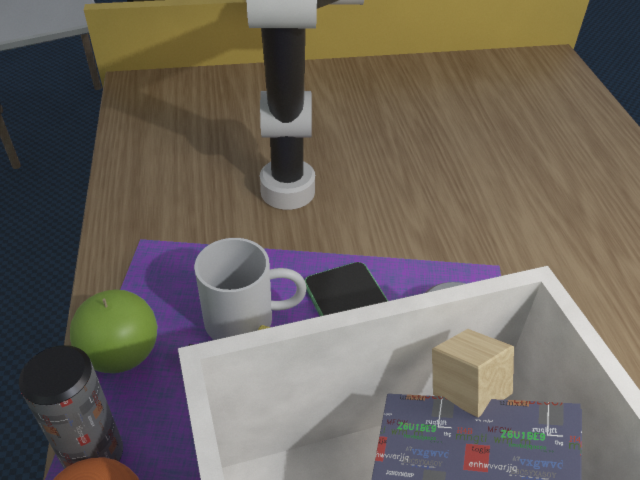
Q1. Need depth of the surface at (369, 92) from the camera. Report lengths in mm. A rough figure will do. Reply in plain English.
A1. The camera is separated from the surface at (369, 92) by 1026 millimetres.

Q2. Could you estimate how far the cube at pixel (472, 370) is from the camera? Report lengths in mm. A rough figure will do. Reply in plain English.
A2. The image puts the cube at pixel (472, 370) at a depth of 461 millimetres.

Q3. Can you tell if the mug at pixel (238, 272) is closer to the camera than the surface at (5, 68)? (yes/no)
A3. yes

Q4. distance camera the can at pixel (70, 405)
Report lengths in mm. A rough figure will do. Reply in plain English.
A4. Along the camera's viewing axis, the can at pixel (70, 405) is 486 millimetres out.

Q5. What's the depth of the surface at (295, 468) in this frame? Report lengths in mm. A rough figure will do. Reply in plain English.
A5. By my estimate, the surface at (295, 468) is 578 millimetres from the camera.

